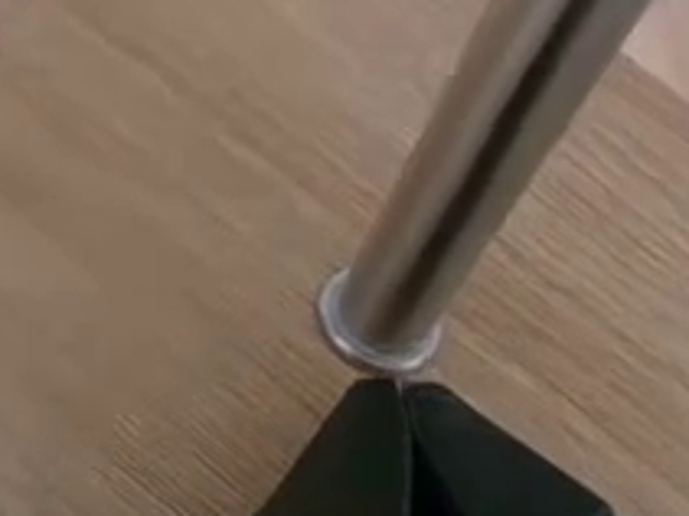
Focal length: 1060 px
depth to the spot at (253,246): 0.124 m.
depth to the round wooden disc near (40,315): 0.113 m.
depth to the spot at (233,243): 0.124 m.
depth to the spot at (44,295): 0.114 m.
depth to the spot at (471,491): 0.080 m.
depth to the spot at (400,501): 0.079 m.
